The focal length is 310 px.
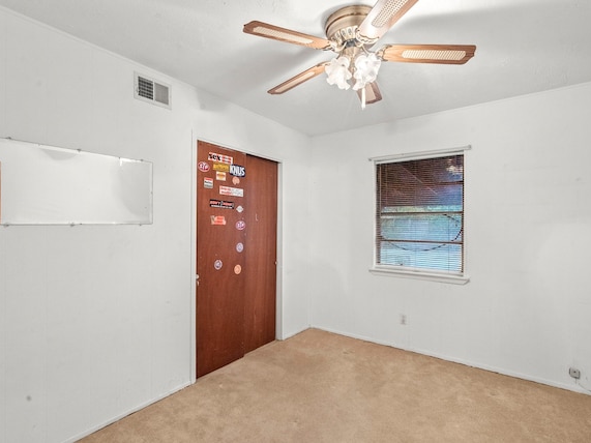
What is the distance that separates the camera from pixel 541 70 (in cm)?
251

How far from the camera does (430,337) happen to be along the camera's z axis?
345 cm

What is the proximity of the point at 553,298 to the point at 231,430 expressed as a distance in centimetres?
294

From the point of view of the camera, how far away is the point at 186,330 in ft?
8.88

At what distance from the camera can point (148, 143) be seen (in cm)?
244

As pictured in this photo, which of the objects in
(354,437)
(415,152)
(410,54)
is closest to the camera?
(410,54)

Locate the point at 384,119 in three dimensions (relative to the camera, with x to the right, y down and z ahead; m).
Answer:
(1.03, -1.19, 3.66)

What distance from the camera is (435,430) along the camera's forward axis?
2.18 m

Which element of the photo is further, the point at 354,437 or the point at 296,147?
the point at 296,147

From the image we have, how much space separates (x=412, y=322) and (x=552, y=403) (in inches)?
50.6

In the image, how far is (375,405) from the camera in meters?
2.46

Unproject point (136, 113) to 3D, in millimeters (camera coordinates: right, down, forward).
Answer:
(-1225, -829, 2364)

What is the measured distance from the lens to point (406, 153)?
11.8 feet

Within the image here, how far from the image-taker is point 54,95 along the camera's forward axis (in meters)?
1.93

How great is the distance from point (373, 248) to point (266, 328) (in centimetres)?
162

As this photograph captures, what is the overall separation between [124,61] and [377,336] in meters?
3.73

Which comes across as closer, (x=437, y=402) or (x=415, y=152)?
(x=437, y=402)

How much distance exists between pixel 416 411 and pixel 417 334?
122cm

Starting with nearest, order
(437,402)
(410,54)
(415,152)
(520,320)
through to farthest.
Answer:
(410,54) → (437,402) → (520,320) → (415,152)

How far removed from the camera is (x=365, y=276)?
3.87 m

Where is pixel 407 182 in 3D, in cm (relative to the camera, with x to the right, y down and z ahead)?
(130, -45, 368)

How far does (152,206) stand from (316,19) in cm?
177

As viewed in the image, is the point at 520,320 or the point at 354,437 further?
the point at 520,320
